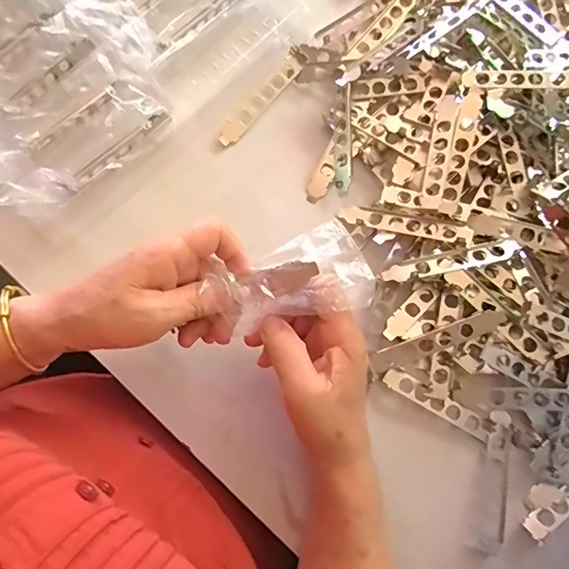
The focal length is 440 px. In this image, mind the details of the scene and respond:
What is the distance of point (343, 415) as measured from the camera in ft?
0.987

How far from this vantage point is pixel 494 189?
400 mm

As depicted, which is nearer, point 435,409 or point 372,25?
point 435,409

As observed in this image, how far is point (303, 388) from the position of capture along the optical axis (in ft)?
0.942

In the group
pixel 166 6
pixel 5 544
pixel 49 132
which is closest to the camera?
pixel 5 544

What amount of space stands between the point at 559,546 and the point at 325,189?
36.3 cm

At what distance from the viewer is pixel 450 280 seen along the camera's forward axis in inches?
14.94

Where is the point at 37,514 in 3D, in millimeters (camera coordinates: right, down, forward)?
(-115, 108, 205)

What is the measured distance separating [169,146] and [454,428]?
0.372m

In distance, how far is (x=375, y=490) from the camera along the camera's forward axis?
319 mm

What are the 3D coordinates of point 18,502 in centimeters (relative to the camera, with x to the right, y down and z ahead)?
(-12.4, 10.1, 20.5)

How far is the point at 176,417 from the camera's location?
1.249 ft

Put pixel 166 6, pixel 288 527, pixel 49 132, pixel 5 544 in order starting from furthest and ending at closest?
1. pixel 166 6
2. pixel 49 132
3. pixel 288 527
4. pixel 5 544

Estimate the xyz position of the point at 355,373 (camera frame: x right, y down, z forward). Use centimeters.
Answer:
(4.8, 6.1, 30.2)

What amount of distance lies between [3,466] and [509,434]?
0.373 m

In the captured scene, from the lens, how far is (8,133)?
15.79 inches

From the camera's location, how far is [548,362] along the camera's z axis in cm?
38.0

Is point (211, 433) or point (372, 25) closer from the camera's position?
point (211, 433)

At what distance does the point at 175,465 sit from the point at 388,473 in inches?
6.85

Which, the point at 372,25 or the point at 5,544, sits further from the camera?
the point at 372,25

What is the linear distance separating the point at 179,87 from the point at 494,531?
49.4cm

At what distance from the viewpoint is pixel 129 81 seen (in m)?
0.404

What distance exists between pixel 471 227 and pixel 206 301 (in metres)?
0.241
